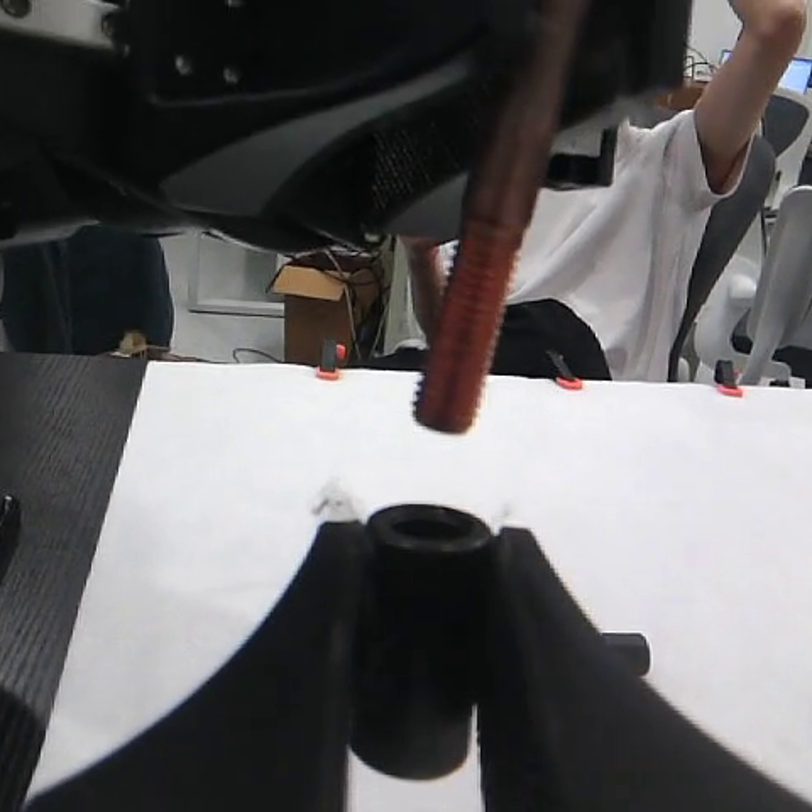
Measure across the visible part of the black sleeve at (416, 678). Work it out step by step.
Actual span ≈ 3.4 cm
Edges: (406, 779), (434, 507)
Span in the image = √((434 − 406)² + (779 − 507)²) = 273 px
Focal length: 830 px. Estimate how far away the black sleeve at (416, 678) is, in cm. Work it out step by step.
Distance from the camera = focal length × actual span ÷ span in the image = 830 × 3.4 ÷ 273 = 10.3 cm
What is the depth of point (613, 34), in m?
0.108
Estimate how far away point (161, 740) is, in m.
0.070
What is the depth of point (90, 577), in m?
0.376
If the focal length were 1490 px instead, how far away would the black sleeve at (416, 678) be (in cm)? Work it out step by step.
Distance from the camera = focal length × actual span ÷ span in the image = 1490 × 3.4 ÷ 273 = 18.6 cm
